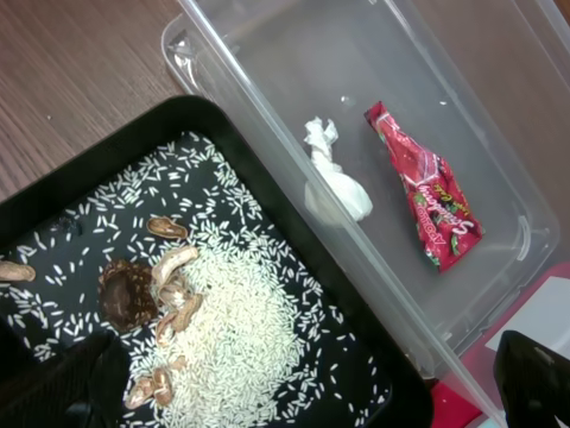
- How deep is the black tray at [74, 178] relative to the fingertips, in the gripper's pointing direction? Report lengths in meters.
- 0.138 m
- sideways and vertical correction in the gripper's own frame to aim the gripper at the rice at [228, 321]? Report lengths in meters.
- 0.055 m to the left, 0.106 m down
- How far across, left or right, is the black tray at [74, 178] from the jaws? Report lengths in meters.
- 0.137 m to the left
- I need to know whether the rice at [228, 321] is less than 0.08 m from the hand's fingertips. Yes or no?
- no
